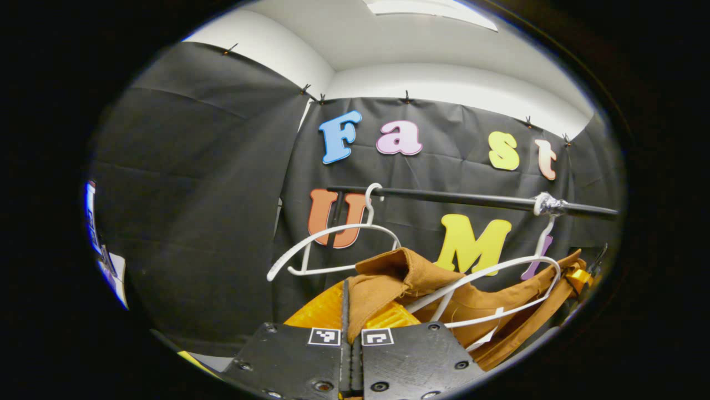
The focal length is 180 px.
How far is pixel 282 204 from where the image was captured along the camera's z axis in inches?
32.19

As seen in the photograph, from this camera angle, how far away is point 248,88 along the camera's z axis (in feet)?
1.800

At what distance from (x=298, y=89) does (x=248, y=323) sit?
4.886 ft

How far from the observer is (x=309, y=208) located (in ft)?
2.660

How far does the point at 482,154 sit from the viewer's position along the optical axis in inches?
24.42

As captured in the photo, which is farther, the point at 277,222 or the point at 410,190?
the point at 277,222

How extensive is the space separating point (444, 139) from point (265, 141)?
82.9cm

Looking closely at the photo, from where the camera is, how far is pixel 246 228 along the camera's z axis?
663mm

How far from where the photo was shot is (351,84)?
4.689ft

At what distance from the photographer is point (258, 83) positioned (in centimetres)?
58.1

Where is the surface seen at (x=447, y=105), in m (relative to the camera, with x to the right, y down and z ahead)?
(0.493, -0.594, 0.708)

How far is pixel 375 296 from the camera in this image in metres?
0.103

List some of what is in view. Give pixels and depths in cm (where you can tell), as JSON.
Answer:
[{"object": "white ceiling", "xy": [421, 44]}, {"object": "brown clothes", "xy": [389, 278]}, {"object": "black rail", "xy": [472, 199], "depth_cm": 19.3}, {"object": "white hanger", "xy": [503, 266]}]

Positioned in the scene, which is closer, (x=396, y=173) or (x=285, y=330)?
(x=285, y=330)

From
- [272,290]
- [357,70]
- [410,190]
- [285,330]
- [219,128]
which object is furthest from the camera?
[357,70]

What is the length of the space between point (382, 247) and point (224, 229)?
659 mm

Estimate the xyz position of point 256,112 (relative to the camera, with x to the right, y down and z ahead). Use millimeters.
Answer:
(-457, -485, 632)

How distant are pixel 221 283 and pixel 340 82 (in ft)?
6.995
